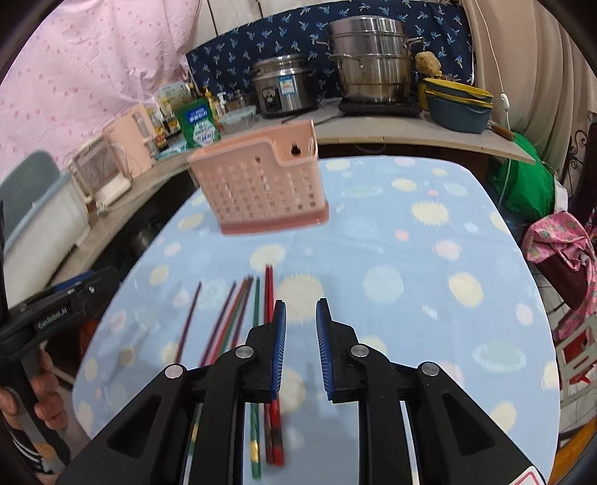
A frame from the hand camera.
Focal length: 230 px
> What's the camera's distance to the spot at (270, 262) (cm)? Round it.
Approximately 31 cm.
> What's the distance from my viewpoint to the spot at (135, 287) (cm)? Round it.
Roughly 34 cm from the viewpoint.
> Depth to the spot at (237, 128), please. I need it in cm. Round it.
Approximately 78 cm.
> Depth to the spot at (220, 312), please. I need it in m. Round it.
0.27 m or so.
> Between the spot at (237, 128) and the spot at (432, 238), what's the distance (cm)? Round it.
roughly 79 cm
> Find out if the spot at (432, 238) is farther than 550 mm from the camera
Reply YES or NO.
NO
